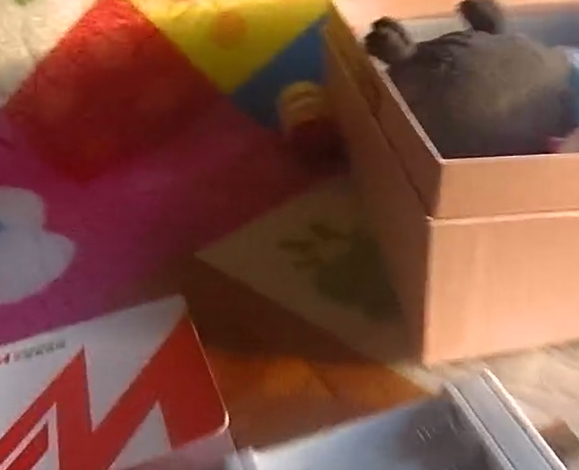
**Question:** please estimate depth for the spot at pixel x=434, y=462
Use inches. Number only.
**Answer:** 5

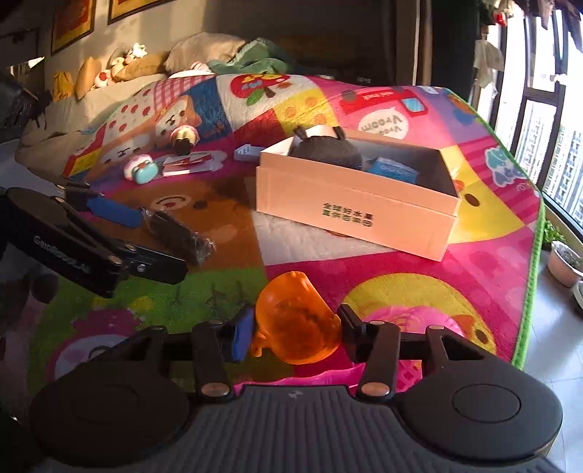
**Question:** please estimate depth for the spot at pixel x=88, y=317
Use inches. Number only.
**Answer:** 6

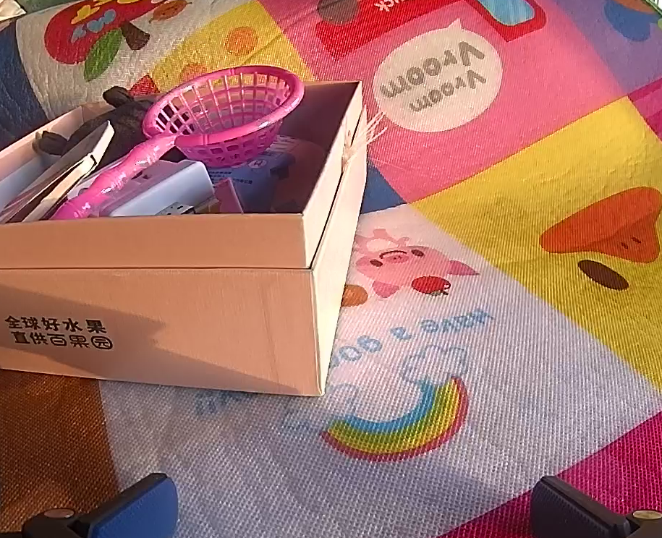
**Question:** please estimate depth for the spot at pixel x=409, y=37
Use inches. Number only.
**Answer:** 14

